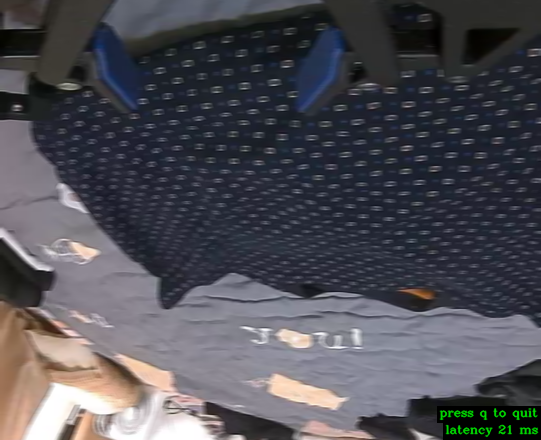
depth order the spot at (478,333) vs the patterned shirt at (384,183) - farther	spot at (478,333)
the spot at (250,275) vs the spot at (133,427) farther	spot at (133,427)
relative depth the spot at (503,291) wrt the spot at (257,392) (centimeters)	-73
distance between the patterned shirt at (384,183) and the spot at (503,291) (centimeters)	17
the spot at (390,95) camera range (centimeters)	22
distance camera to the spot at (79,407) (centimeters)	186
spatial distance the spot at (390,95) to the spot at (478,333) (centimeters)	39
